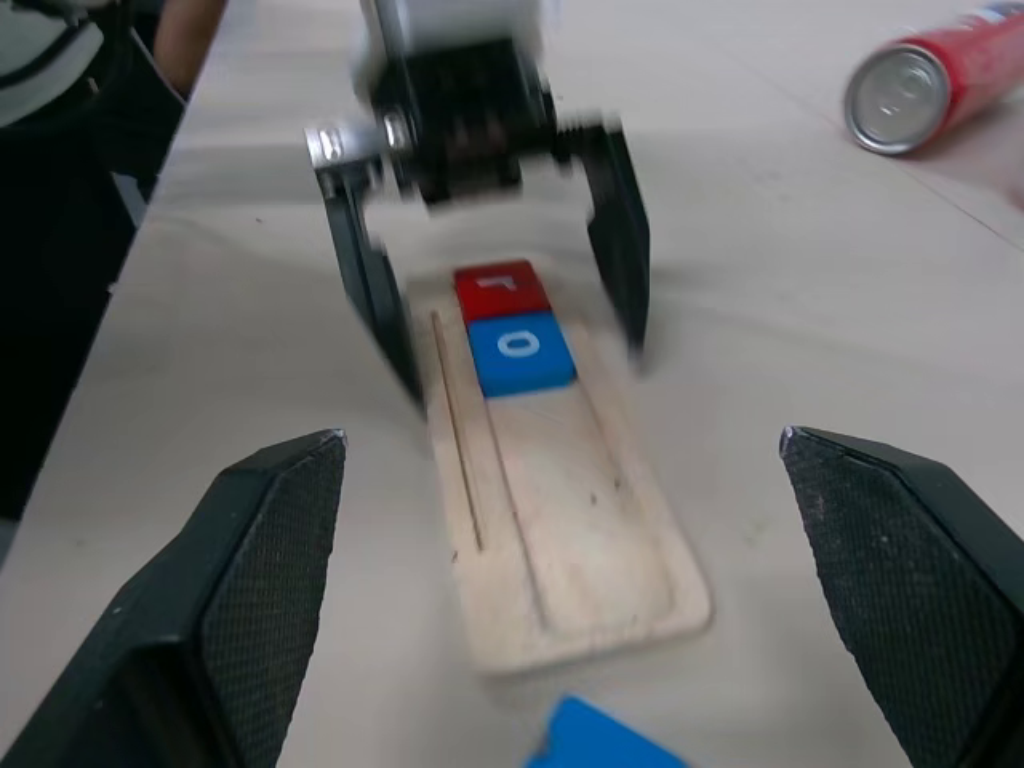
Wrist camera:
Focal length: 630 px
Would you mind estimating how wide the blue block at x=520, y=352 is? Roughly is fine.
About 3cm, judging by the image.

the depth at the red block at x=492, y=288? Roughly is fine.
Its depth is about 23cm.

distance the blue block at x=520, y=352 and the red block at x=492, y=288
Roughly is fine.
Around 4cm, point to point.

